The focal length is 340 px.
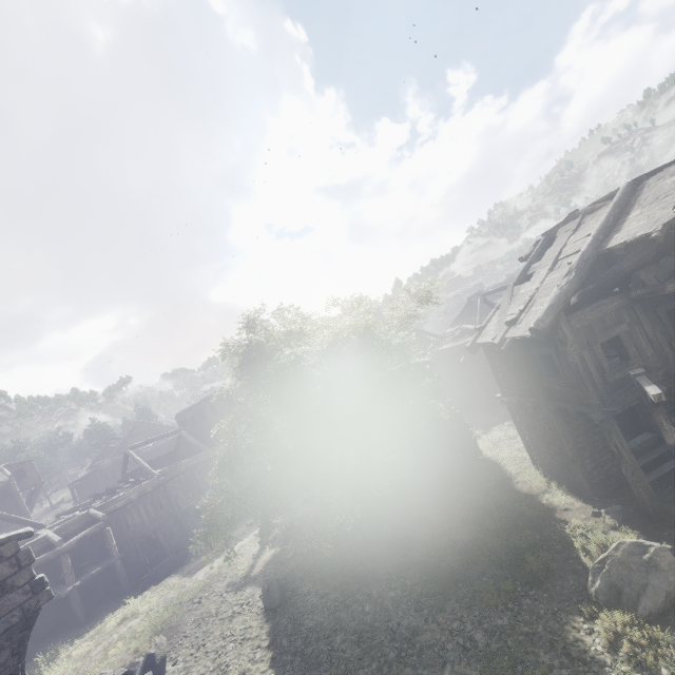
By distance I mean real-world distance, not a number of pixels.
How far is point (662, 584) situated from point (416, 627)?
248 inches

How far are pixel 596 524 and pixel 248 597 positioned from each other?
1394cm

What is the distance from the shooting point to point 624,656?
7176mm

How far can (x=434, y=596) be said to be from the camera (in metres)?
10.8

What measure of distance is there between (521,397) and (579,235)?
654 centimetres

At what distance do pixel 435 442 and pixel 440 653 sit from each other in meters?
9.63

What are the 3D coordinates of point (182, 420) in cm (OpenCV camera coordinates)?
(-1714, 918, 3744)

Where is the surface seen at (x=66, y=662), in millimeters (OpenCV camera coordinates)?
(-11641, 14002, 14523)

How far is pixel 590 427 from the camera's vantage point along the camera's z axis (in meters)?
12.5

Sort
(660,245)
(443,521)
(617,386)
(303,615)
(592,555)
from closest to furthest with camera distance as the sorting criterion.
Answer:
1. (660,245)
2. (592,555)
3. (617,386)
4. (303,615)
5. (443,521)

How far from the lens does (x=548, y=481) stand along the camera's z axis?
14.3 metres

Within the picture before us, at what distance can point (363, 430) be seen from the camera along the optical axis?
12.1m

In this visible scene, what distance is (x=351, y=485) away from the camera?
36.3ft

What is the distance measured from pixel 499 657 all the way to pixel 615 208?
13.2 m

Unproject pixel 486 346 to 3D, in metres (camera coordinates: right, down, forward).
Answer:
(6.68, 0.40, 15.12)

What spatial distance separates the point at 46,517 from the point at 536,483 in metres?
58.7

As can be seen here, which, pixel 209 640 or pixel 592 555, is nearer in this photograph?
pixel 592 555

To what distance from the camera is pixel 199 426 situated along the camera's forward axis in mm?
35906

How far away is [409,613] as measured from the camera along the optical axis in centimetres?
1056

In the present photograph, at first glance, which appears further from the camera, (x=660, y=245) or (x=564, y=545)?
(x=564, y=545)

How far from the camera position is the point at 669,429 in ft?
26.9

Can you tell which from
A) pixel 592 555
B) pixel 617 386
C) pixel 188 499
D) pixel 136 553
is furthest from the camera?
pixel 188 499

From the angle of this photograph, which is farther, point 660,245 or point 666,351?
point 666,351
